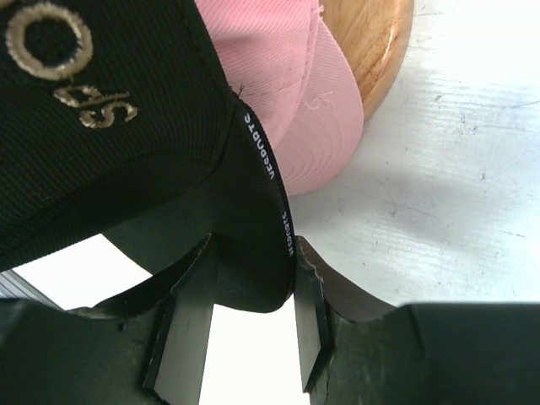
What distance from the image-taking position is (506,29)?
140 millimetres

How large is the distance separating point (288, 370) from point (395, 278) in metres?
0.13

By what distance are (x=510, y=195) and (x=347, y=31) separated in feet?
0.37

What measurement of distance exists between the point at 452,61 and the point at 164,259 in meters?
0.18

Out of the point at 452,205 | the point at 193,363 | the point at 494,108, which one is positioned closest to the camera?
the point at 193,363

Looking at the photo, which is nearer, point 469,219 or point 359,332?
point 359,332

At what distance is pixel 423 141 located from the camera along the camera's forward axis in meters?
0.17

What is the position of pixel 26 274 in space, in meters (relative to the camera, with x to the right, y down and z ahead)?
(-0.432, 0.119, 0.579)

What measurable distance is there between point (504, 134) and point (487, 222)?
4.3 centimetres

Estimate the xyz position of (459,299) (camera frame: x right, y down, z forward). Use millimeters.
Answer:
(104, 50, 180)

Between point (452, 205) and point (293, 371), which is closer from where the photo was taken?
point (452, 205)

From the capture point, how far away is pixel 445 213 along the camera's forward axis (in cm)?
17.3

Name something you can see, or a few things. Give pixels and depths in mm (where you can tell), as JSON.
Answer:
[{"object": "wooden stand", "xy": [375, 42], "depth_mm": 162}, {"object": "pink cap", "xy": [278, 84]}]

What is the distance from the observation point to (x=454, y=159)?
16.4 cm

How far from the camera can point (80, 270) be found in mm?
445

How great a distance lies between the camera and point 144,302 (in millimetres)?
77

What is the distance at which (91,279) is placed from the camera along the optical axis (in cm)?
43.1

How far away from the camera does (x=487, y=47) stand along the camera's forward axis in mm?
145
